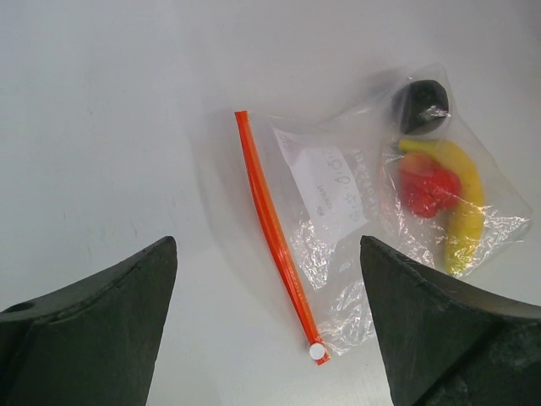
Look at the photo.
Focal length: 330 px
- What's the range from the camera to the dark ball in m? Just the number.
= 0.358
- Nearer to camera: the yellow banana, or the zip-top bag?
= zip-top bag
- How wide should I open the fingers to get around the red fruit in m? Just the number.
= 0.069
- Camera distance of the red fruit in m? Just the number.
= 0.342
